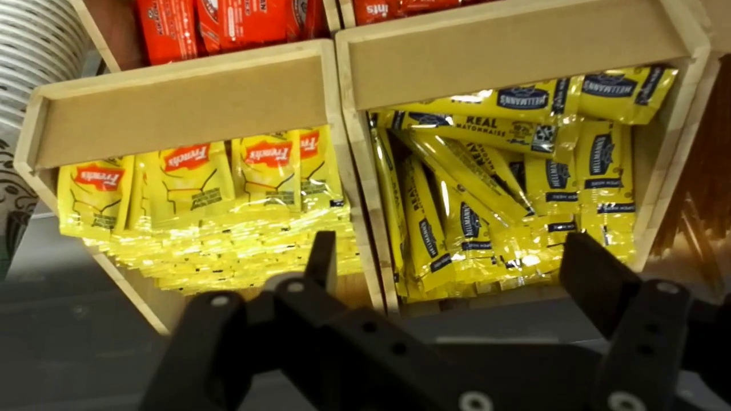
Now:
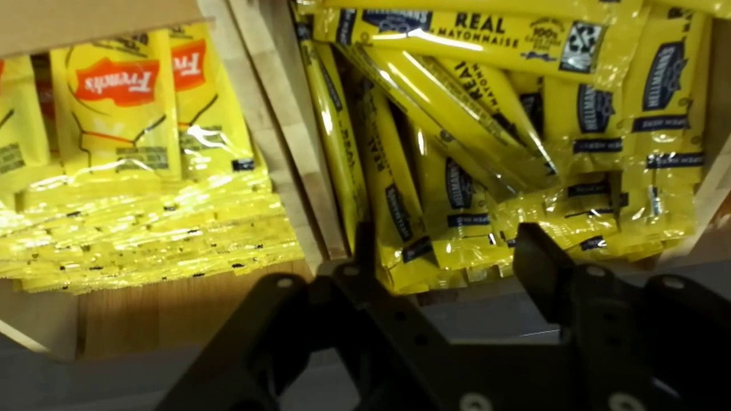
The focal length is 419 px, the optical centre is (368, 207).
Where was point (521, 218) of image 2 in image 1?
[515, 246]
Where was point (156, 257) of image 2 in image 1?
[259, 265]
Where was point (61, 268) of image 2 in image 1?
[197, 270]
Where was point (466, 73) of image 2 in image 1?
[474, 149]
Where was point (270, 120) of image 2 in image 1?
[355, 177]
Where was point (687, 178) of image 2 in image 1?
[626, 220]
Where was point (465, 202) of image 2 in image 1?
[474, 233]
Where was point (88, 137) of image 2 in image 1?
[249, 185]
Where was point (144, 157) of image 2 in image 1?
[281, 197]
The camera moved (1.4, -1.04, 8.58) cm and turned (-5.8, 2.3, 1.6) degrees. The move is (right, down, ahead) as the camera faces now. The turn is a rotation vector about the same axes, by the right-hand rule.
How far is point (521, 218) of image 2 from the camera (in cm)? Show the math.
Match in image 1: (515, 246)
Lens distortion: small
With the camera's turn undone = (515, 246) rotated by (5.8, -2.3, -1.6) degrees = (496, 199)
Shift in x = 496 - 521 = -25 px
Pixels from centre = 496 - 368 = 128 px
Depth = (focal length * move right - pixels from centre * move ahead) / shift = (419 * 1.4 - 128 * 8.58) / (-25) = (586.6 - 1098.24) / (-25) = -511.64 / (-25) = 20.5 cm
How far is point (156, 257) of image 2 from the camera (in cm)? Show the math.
Match in image 1: (259, 265)
Lens distortion: small
With the camera's turn undone = (259, 265) rotated by (5.8, -2.3, -1.6) degrees = (243, 226)
Shift in x = 243 - 156 = 87 px
Pixels from centre = 243 - 368 = -125 px
Depth = (focal length * move right - pixels from centre * move ahead) / shift = (419 * 1.4 - (-125) * 8.58) / 87 = (586.6 - (-1072.5)) / 87 = 1659.1 / 87 = 19.1 cm
